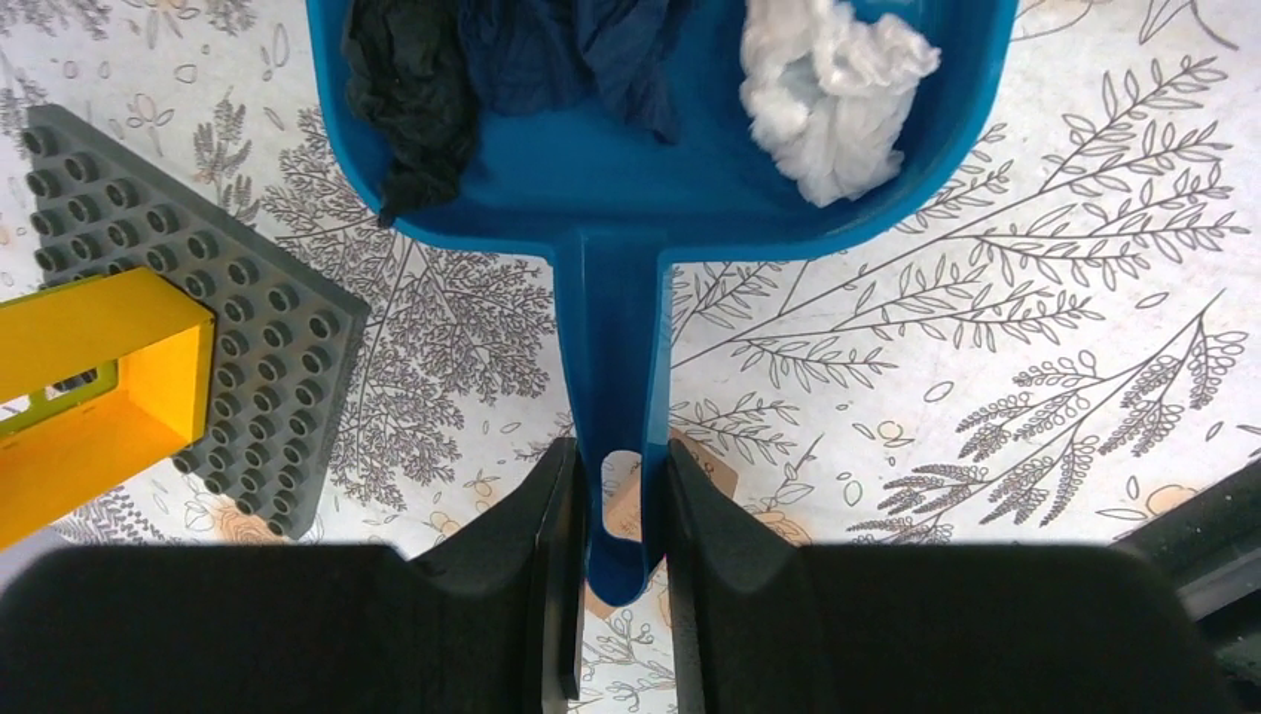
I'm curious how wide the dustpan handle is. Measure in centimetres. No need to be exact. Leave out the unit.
2
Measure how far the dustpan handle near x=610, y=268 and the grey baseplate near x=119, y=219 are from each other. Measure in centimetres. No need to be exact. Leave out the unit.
20
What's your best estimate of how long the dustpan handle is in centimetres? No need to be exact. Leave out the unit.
8
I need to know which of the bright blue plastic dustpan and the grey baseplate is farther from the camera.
grey baseplate
